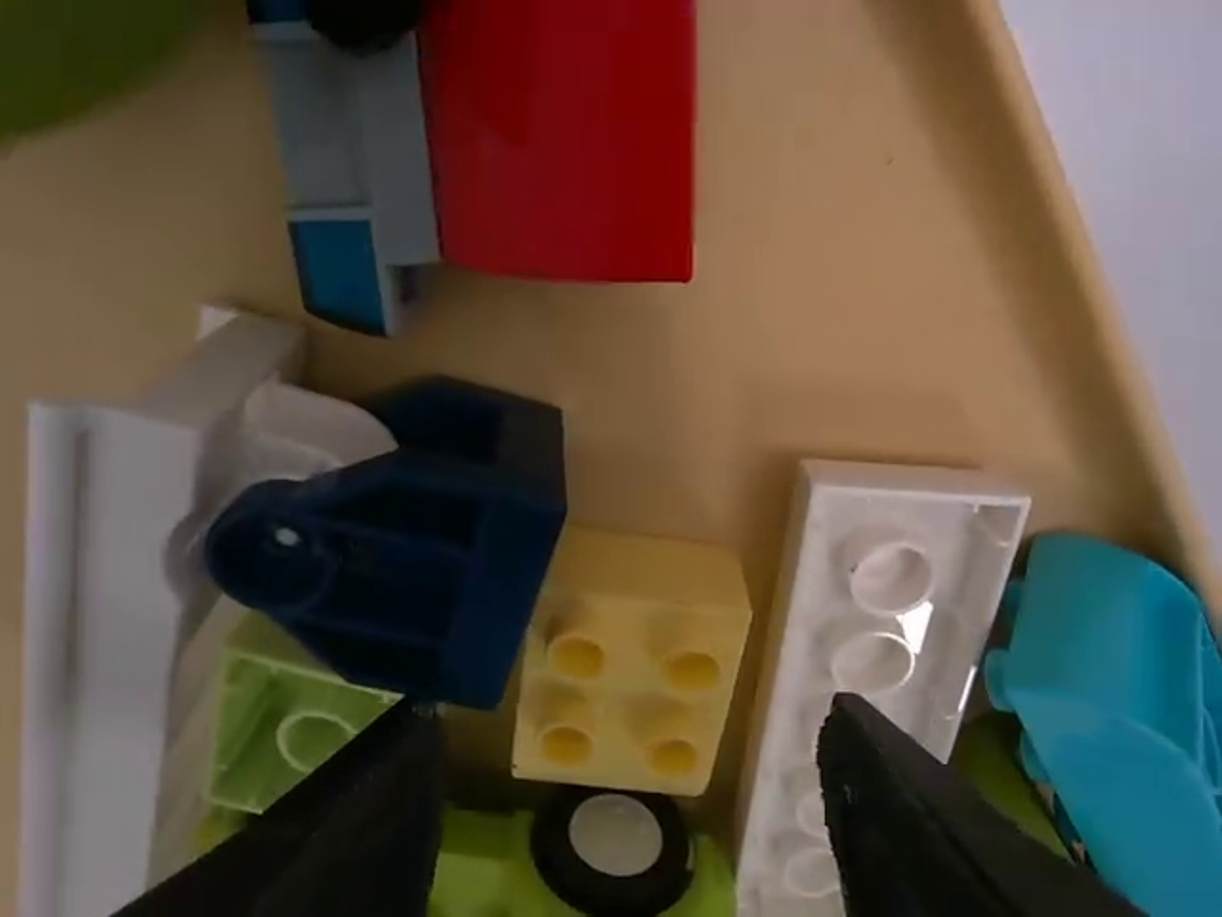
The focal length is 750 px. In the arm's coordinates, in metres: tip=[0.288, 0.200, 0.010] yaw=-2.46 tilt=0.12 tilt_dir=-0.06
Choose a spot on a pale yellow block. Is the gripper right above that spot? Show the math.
Pale yellow block: at (631, 660)
Spot straight below the gripper: (641, 655)
Offset right in the picture ≈ -0.001 m
Offset up in the picture ≈ -0.002 m
Picture right, in the arm's axes = (cos(yaw), sin(yaw)) = (cos(-2.46), sin(-2.46)) = (-0.777, -0.630)
Picture up, in the arm's axes = (-sin(yaw), cos(yaw)) = (0.630, -0.777)
Move = offset right * picture right + offset up * picture up = -0.001 * (-0.777, -0.630) + (-0.002) * (0.630, -0.777) = (0.000, 0.002) m
Target = tip + move = (0.288, 0.200) + (0.000, 0.002) = (0.288, 0.202) m
Distance to move = sqrt(0.000^2 + 0.002^2) = 0.002 m
Lined up (within 0.02 m)? 0.002 < 0.02, so yes
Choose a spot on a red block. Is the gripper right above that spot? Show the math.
Red block: at (564, 144)
Spot straight below the gripper: (641, 655)
Offset right in the picture ≈ -0.007 m
Offset up in the picture ≈ 0.070 m
Picture right, in the arm's axes = (cos(yaw), sin(yaw)) = (cos(-2.46), sin(-2.46)) = (-0.777, -0.630)
Picture up, in the arm's axes = (-sin(yaw), cos(yaw)) = (0.630, -0.777)
Move = offset right * picture right + offset up * picture up = -0.007 * (-0.777, -0.630) + 0.070 * (0.630, -0.777) = (0.050, -0.050) m
Target = tip + move = (0.288, 0.200) + (0.050, -0.050) = (0.338, 0.150) m
Distance to move = sqrt(0.050^2 + (-0.050)^2) = 0.071 m
Lined up (within 0.02 m)? 0.071 >= 0.02, so no
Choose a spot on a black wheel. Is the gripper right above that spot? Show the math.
Black wheel: at (611, 849)
Spot straight below the gripper: (641, 655)
Offset right in the picture ≈ -0.005 m
Offset up in the picture ≈ -0.045 m
Picture right, in the arm's axes = (cos(yaw), sin(yaw)) = (cos(-2.46), sin(-2.46)) = (-0.777, -0.630)
Picture up, in the arm's axes = (-sin(yaw), cos(yaw)) = (0.630, -0.777)
Move = offset right * picture right + offset up * picture up = -0.005 * (-0.777, -0.630) + (-0.045) * (0.630, -0.777) = (-0.024, 0.038) m
Target = tip + move = (0.288, 0.200) + (-0.024, 0.038) = (0.264, 0.238) m
Distance to move = sqrt((-0.024)^2 + 0.038^2) = 0.045 m
Lined up (within 0.02 m)? 0.045 >= 0.02, so no
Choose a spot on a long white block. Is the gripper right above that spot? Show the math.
Long white block: at (869, 660)
Spot straight below the gripper: (641, 655)
Offset right in the picture ≈ 0.038 m
Offset up in the picture ≈ -0.009 m
Picture right, in the arm's axes = (cos(yaw), sin(yaw)) = (cos(-2.46), sin(-2.46)) = (-0.777, -0.630)
Picture up, in the arm's axes = (-sin(yaw), cos(yaw)) = (0.630, -0.777)
Move = offset right * picture right + offset up * picture up = 0.038 * (-0.777, -0.630) + (-0.009) * (0.630, -0.777) = (-0.035, -0.017) m
Target = tip + move = (0.288, 0.200) + (-0.035, -0.017) = (0.253, 0.183) m
Distance to move = sqrt((-0.035)^2 + (-0.017)^2) = 0.039 m
Lined up (within 0.02 m)? 0.039 >= 0.02, so no
